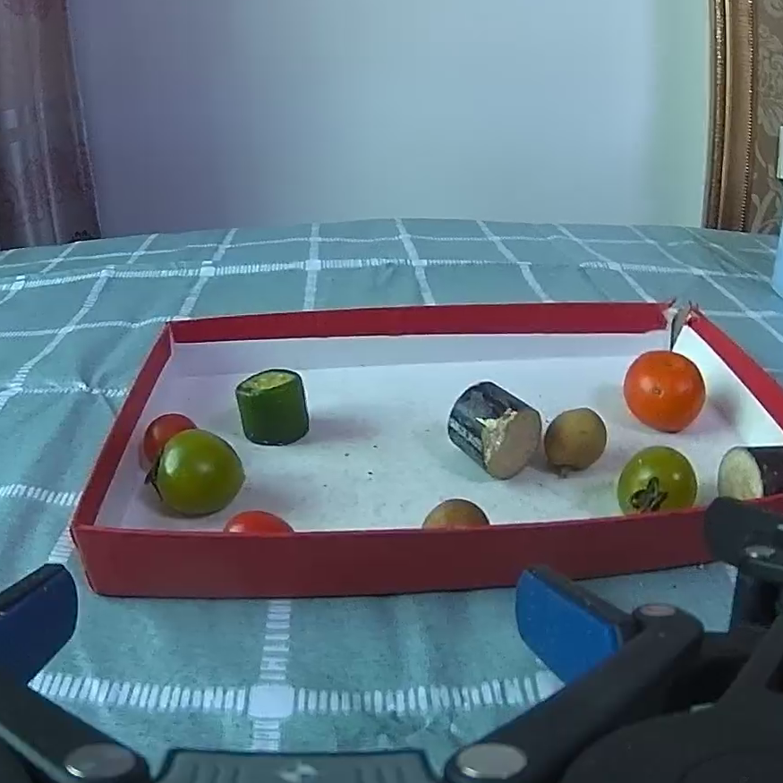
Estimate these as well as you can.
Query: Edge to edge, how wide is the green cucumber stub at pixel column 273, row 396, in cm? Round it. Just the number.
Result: 3
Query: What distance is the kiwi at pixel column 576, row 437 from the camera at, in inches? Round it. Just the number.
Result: 11
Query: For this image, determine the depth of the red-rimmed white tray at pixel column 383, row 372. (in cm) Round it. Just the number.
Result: 38
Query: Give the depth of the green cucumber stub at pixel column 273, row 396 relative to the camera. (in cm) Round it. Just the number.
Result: 31
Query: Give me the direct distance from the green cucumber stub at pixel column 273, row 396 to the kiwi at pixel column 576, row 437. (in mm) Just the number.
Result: 138
